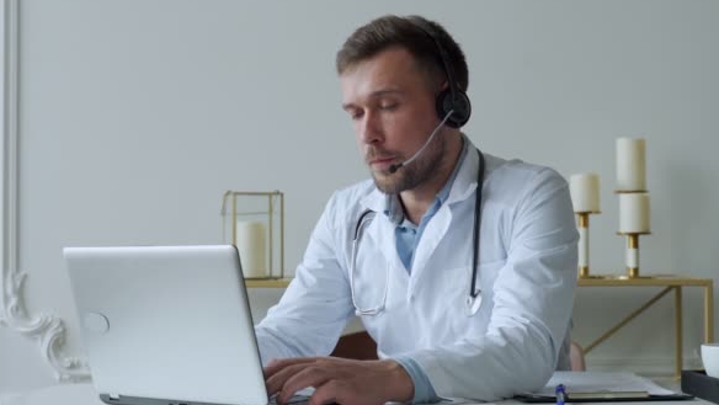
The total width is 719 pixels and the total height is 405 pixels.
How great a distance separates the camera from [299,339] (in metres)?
1.86

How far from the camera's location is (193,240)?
310 cm

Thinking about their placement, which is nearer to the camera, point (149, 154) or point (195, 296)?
point (195, 296)

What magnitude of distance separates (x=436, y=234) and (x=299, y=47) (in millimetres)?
1423

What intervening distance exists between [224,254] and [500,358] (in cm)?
47

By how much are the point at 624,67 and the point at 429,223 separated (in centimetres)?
148

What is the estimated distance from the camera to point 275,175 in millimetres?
3118

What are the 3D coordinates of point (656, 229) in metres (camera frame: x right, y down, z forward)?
(0.93, 0.08, 3.09)

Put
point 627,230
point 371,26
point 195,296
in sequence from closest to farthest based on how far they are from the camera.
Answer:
point 195,296 < point 371,26 < point 627,230

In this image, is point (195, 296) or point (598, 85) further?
point (598, 85)

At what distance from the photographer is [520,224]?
5.72 feet

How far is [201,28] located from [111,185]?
1.89ft

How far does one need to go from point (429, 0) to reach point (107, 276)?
2.07 metres

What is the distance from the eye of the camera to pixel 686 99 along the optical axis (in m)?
3.10

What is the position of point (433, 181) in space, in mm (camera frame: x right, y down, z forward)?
(148, -42, 1962)

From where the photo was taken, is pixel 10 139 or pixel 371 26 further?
pixel 10 139

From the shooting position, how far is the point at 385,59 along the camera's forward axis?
1871 millimetres

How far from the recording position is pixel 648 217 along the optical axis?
2849 millimetres

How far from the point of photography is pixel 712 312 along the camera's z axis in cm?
281

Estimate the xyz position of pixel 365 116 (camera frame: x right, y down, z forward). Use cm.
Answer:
(1, -16, 184)

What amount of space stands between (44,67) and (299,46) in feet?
2.68

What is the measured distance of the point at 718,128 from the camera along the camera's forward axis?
3096mm

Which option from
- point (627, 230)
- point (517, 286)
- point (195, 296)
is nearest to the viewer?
point (195, 296)
